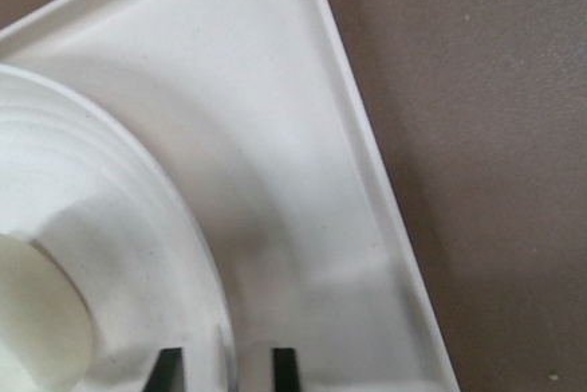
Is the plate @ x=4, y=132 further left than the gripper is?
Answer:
yes
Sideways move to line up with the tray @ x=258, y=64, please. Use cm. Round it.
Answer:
1 cm to the right, more or less.
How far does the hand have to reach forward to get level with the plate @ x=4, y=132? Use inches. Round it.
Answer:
I'd say 1 in.
